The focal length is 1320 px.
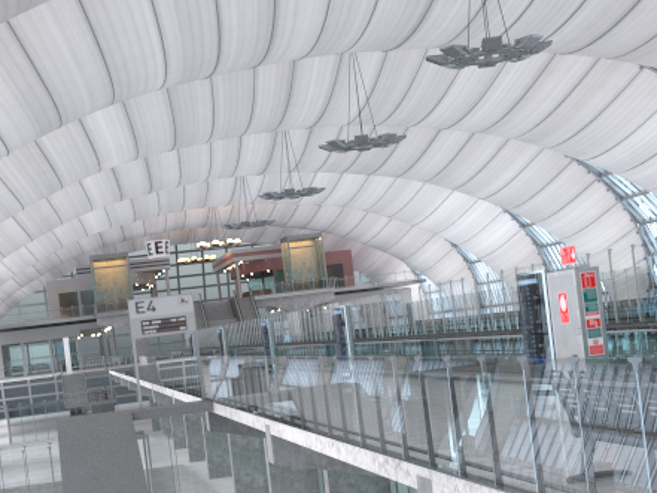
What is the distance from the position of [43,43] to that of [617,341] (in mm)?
27833

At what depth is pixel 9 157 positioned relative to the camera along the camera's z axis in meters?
60.4

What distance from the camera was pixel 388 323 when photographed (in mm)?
39017

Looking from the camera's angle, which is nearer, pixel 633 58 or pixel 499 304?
pixel 499 304

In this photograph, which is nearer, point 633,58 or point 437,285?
point 437,285

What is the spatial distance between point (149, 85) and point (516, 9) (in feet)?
44.8

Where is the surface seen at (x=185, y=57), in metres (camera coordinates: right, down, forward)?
(-4.99, -6.59, 46.74)

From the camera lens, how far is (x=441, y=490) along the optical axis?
12006 mm

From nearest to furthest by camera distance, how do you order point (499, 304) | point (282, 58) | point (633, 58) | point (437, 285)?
point (499, 304) → point (437, 285) → point (282, 58) → point (633, 58)

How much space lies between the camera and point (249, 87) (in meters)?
62.8

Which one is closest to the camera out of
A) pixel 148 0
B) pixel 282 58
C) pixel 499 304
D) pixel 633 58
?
pixel 499 304

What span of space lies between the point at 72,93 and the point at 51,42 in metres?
3.28

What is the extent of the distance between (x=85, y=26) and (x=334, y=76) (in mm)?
22380

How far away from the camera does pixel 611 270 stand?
903 inches

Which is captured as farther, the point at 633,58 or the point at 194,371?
the point at 633,58

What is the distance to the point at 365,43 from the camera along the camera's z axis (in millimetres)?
50776

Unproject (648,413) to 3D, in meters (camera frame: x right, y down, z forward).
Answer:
(1.83, 0.96, 7.49)

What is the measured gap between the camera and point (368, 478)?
3248 cm

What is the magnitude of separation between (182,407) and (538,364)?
21.9 m

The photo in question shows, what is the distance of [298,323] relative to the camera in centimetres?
5386

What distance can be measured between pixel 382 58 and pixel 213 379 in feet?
117

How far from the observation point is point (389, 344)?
3290cm

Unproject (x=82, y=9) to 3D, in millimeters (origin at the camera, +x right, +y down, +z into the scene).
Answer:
(-7688, -7393, 42011)
